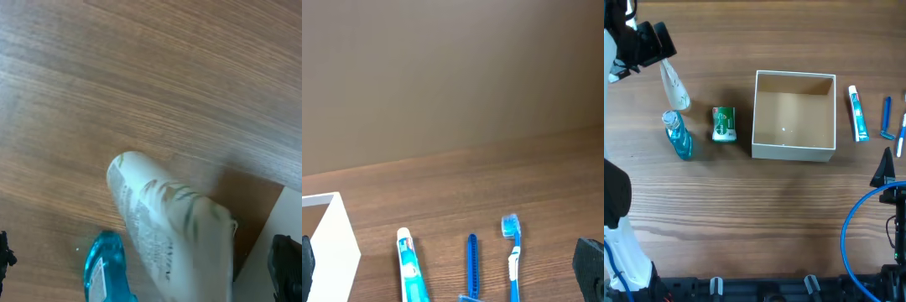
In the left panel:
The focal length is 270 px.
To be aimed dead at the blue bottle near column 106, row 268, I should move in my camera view down.
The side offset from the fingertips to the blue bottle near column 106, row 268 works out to 2.9 centimetres to the left.
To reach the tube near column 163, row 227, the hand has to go right.
